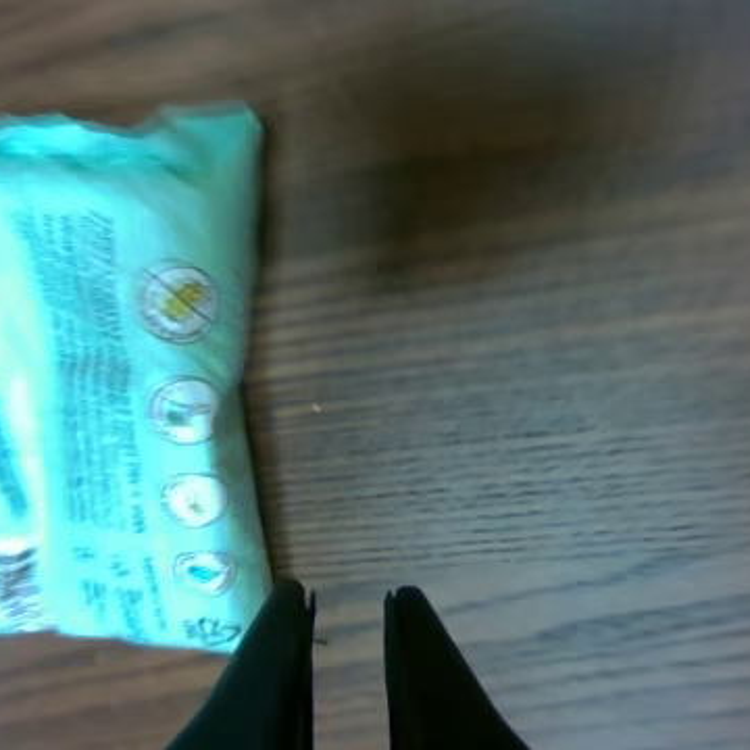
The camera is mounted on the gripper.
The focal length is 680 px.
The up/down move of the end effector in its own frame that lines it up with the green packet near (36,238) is 0.046m up.
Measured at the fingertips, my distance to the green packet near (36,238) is 0.078m.
